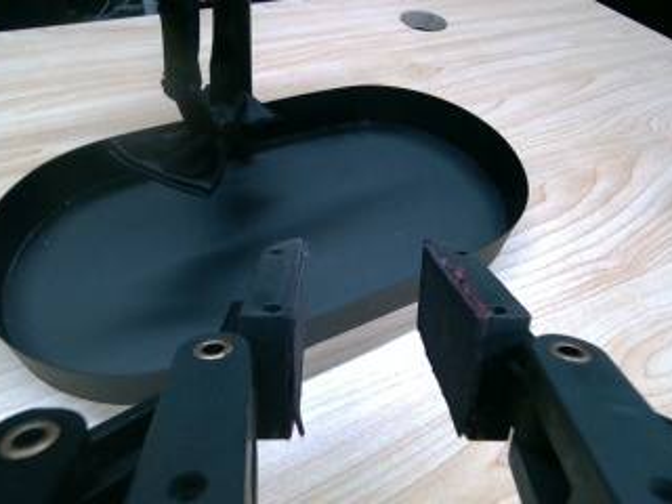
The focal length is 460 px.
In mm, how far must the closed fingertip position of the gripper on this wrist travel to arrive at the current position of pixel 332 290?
126

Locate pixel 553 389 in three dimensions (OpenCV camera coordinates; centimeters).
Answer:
(2.9, 1.9, 6.2)

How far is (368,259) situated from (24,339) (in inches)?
6.79

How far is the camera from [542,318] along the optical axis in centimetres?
24.4

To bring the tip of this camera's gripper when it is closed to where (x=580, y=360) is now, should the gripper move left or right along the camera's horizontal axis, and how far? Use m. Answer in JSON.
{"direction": "right", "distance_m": 0.030}

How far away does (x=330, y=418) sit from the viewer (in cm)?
19.6

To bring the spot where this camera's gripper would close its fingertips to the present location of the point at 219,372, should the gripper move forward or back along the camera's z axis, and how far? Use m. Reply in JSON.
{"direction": "back", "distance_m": 0.049}

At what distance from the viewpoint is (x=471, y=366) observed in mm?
78

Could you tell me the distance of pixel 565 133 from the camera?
0.362 metres

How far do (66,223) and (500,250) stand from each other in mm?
244

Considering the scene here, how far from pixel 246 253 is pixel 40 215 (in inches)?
4.51

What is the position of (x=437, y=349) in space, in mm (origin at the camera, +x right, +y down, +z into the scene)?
(21, 20, 93)

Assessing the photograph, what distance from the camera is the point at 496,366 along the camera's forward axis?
0.077 metres

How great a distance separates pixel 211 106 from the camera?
219mm

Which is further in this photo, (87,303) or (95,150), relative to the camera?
(95,150)

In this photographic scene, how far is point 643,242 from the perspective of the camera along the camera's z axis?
0.954 ft

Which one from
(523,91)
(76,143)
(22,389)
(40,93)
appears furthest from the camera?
(523,91)

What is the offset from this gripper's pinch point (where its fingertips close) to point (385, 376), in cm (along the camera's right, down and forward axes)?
(1.7, 5.1, 9.9)

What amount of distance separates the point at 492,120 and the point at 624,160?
100 millimetres

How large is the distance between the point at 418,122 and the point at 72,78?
10.42 inches

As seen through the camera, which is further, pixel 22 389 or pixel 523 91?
pixel 523 91

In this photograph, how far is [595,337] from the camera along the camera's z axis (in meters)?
0.240

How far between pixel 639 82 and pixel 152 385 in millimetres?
486

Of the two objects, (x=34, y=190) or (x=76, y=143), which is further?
(x=76, y=143)

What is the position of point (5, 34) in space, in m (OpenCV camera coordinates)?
(-0.278, -0.183, 0.367)

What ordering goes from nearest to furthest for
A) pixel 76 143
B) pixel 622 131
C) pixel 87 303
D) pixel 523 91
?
pixel 87 303 → pixel 76 143 → pixel 622 131 → pixel 523 91

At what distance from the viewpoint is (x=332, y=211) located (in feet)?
0.902
